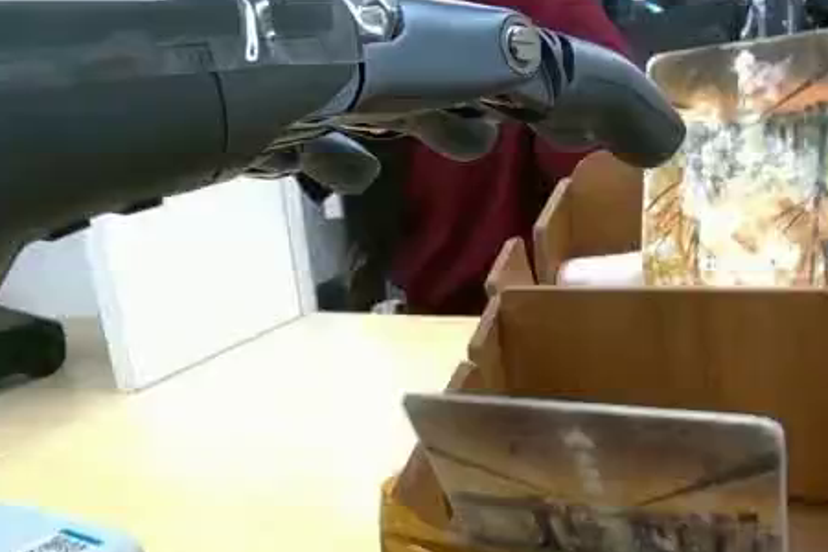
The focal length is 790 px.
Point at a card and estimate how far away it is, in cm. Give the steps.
Pixel: (641, 486)
Opposite edges: (436, 474), (785, 502)
Size in pixels = √((785 − 436)² + (502 − 474)²) = 350 px
Real size ≈ 5.0 cm
Depth = focal length × real size / size in pixels = 790 × 5.0 / 350 = 11.3 cm
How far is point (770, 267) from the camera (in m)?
0.190
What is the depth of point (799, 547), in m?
0.155
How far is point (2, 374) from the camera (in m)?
0.525
